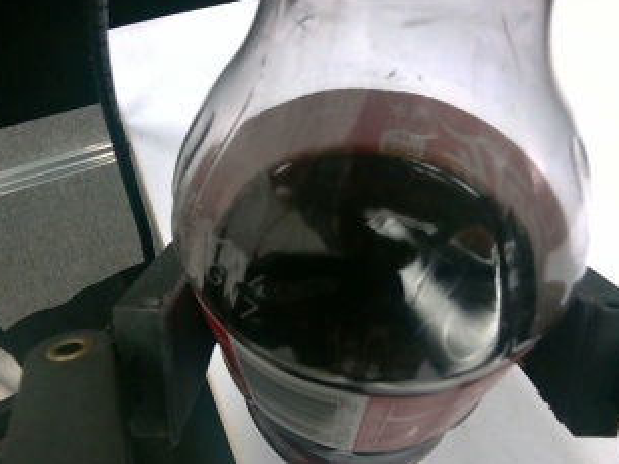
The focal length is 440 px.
Along the camera's viewing axis, the cola bottle at (374, 263) is 6.2 centimetres out.
The depth of the spot at pixel (579, 374) is 7.4 centimetres.
The straight-line distance between the cola bottle at (374, 263) and the spot at pixel (224, 426) is 14.7 centimetres.
Of the spot at pixel (170, 93) and the spot at pixel (609, 331), the shallower in depth is the spot at pixel (609, 331).
Relative to the camera, the spot at pixel (67, 283) is deeper than the spot at pixel (444, 299) by 90.7 centimetres.
Along the camera's viewing axis, the spot at pixel (224, 426) is 18.0 centimetres out.
Measured in 3D, the distance from the spot at pixel (255, 392) to the spot at pixel (170, 93) is 31.3 centimetres.
The direct distance between the spot at pixel (444, 299) and the spot at pixel (579, 374) works out to 3.3 centimetres.
